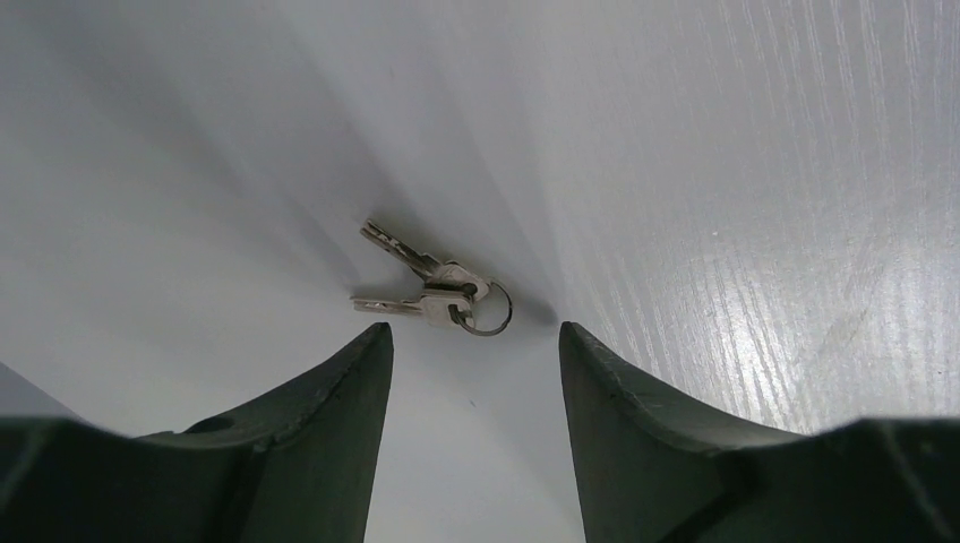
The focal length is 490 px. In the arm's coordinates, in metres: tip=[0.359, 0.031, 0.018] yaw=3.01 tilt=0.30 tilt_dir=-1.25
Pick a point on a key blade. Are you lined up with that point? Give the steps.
Key blade: at (421, 263)
Spot straight below the gripper: (478, 316)
Gap right in the picture ~ -0.017 m
Gap up in the picture ~ 0.019 m
Picture right, in the arm's axes = (cos(yaw), sin(yaw)) = (cos(3.01), sin(3.01)) = (-0.991, 0.131)
Picture up, in the arm's axes = (-sin(yaw), cos(yaw)) = (-0.131, -0.991)
Move = gap right * picture right + gap up * picture up = -0.017 * (-0.991, 0.131) + 0.019 * (-0.131, -0.991) = (0.014, -0.021) m
Goal = tip + move = (0.359, 0.031) + (0.014, -0.021) = (0.373, 0.010) m
Distance to move = sqrt(0.014**2 + (-0.021)**2) = 0.025 m
Lined up (within 0.02 m)? 0.025 >= 0.02, so no
